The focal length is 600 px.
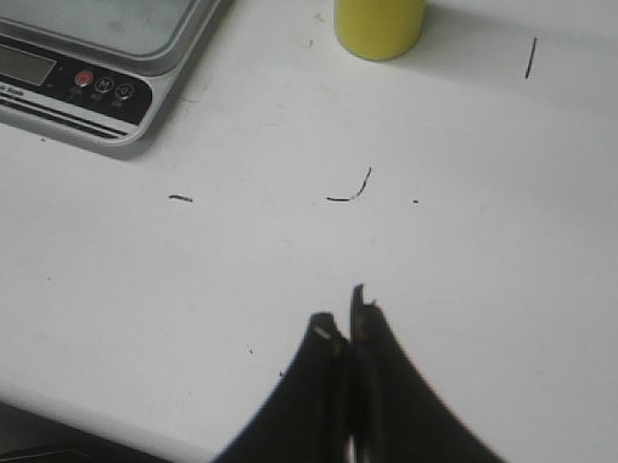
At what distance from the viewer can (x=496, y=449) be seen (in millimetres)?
317

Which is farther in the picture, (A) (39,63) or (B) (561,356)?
(A) (39,63)

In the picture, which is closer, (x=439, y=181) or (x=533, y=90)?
(x=439, y=181)

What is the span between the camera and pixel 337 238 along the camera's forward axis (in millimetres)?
366

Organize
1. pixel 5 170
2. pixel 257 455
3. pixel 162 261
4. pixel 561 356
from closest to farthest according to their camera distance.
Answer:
pixel 257 455 < pixel 561 356 < pixel 162 261 < pixel 5 170

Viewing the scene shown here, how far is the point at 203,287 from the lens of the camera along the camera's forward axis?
1.171 feet

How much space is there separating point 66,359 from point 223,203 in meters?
0.123

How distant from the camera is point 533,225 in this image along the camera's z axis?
1.198 feet

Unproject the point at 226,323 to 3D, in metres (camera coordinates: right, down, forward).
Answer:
(-0.046, 0.052, 0.348)

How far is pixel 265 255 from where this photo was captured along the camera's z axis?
36.4 cm

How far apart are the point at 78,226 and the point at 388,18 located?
9.35 inches

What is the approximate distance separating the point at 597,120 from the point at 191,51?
285 millimetres

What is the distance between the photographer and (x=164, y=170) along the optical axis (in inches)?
15.28

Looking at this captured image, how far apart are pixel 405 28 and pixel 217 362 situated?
0.811ft

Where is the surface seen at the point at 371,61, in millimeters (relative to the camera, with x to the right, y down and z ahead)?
(45, -121, 419)

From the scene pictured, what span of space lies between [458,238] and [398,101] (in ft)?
0.350

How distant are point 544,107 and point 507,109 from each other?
0.082 ft

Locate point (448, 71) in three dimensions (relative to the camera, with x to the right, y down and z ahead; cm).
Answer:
(9.8, -11.3, 41.4)

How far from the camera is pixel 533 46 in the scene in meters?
0.420

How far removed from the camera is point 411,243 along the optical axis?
363 millimetres

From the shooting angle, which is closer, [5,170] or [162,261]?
[162,261]

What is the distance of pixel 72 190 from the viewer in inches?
15.16

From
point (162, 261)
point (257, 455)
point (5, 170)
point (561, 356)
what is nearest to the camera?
point (257, 455)
